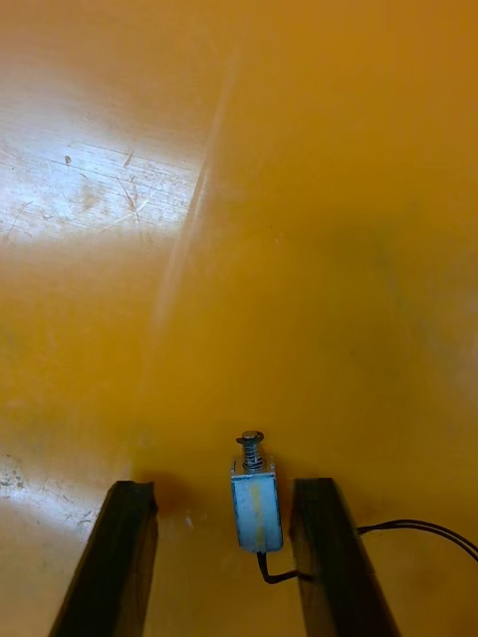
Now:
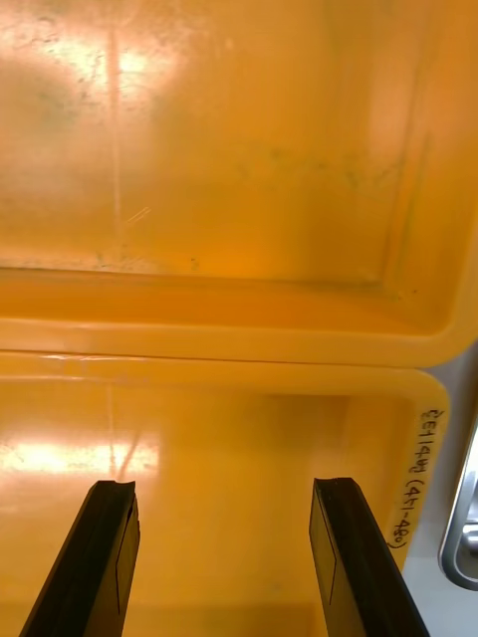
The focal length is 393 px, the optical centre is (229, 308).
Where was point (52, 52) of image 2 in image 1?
[10, 500]
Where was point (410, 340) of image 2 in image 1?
out of view
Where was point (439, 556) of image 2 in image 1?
out of view
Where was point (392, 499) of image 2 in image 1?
out of view
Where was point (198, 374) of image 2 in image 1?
out of view
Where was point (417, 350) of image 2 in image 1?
out of view
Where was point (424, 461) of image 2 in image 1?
out of view
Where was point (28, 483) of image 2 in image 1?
out of view
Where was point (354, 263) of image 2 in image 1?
out of view
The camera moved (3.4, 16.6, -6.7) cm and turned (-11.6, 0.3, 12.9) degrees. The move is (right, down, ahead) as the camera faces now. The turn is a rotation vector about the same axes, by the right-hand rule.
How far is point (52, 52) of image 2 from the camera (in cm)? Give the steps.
In image 1: (10, 500)
Lens distortion: too large to triangulate
Depth ≈ 18.5 cm
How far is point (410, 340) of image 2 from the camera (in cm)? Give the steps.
In image 1: out of view, so can't triangulate
Depth ≈ 16.9 cm
